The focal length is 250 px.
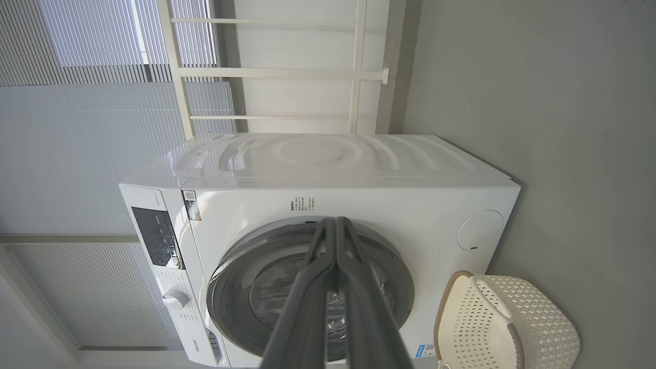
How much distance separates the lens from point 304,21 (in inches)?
38.98

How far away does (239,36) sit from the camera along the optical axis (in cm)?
100.6

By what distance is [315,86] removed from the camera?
1103 millimetres

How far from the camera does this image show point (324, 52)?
1.049 m
